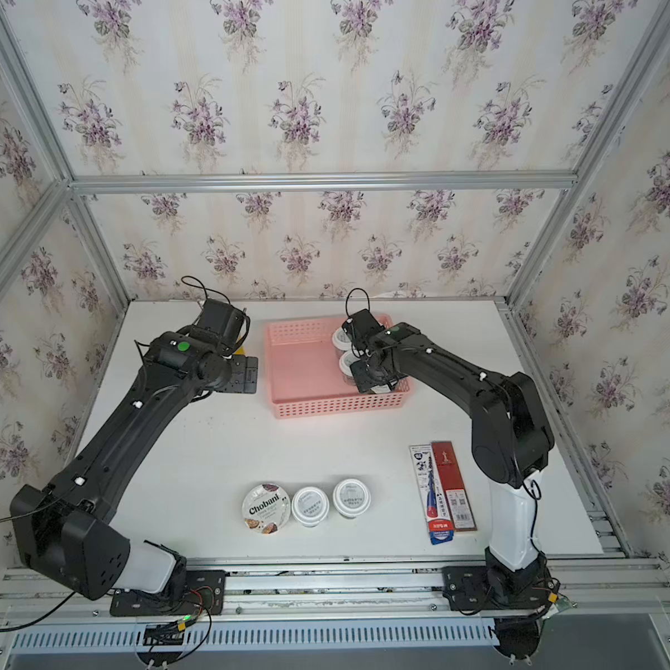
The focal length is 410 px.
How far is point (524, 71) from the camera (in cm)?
82.7
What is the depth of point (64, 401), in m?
0.966
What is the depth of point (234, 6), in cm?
74.3
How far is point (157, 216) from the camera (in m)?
1.048
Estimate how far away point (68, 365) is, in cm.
99.3
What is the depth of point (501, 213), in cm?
107.1
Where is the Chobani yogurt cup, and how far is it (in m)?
(266, 508), 0.797 m
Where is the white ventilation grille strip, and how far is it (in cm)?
(426, 637), 71.2 cm
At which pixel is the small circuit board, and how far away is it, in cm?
(170, 633), 72.2 cm
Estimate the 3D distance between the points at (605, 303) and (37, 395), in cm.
127.5
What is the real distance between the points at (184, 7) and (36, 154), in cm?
43.0
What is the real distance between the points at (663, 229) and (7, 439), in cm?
132.7
